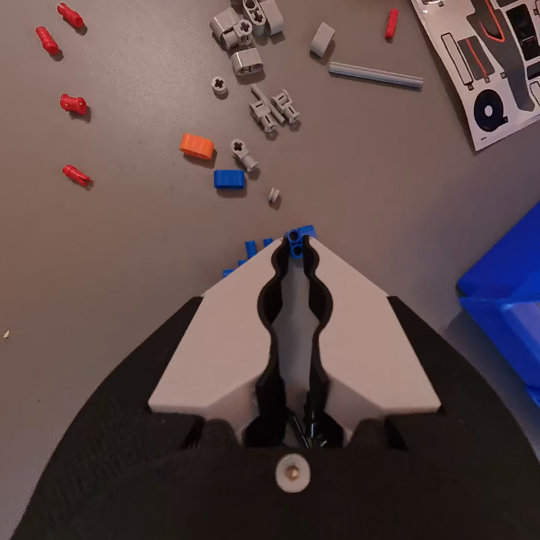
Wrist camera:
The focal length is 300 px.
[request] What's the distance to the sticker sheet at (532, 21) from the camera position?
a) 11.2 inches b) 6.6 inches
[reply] b
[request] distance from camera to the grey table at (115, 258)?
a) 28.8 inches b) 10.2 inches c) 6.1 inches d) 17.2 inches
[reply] c
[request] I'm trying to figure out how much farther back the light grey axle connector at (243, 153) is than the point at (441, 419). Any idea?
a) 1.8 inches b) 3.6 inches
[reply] b
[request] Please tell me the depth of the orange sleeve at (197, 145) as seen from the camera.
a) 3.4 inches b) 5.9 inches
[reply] b
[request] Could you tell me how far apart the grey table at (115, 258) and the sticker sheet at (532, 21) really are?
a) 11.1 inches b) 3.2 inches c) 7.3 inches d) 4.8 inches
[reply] a
